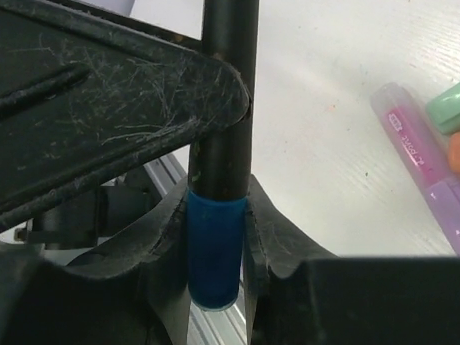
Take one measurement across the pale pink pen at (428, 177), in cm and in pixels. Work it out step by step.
Actual size ≈ 2.0 cm
Edge pixels: (417, 185), (448, 165)
Size in the image = √((448 - 417)² + (185 - 165)²) = 37 px
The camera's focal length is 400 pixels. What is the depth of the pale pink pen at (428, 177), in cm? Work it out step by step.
Distance from the camera = focal length × actual size / size in the image = 400 × 2.0 / 37 = 21.6 cm
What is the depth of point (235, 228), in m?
0.09
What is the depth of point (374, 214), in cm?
26.6
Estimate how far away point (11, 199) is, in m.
0.09
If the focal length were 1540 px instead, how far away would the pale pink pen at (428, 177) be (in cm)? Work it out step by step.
Distance from the camera = focal length × actual size / size in the image = 1540 × 2.0 / 37 = 83.2 cm
